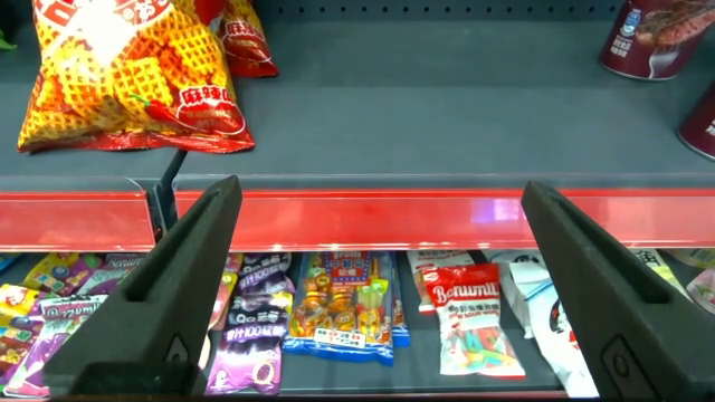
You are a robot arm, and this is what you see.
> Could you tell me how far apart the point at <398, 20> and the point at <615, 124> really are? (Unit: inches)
10.8 in
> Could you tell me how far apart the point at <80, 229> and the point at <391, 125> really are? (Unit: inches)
9.2 in
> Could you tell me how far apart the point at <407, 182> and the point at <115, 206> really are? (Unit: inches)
7.6 in
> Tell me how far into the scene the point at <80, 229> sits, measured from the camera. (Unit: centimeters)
24.8 cm
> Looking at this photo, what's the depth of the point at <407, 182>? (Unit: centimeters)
23.9 cm
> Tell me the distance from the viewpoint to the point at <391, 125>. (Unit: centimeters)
28.9 cm
